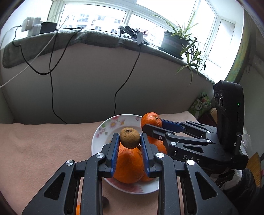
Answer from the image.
Question: Estimate how far from the lens the flowered plate at (106,130) is.
Answer: 202mm

Question: How broad is the small brown round fruit at (130,137)?
Answer: 24mm

Question: Give me the range from the camera to the large orange at (129,165).
Answer: 119mm

Question: From the large orange at (129,165), how far is the small brown round fruit at (130,137)?
Answer: 43mm

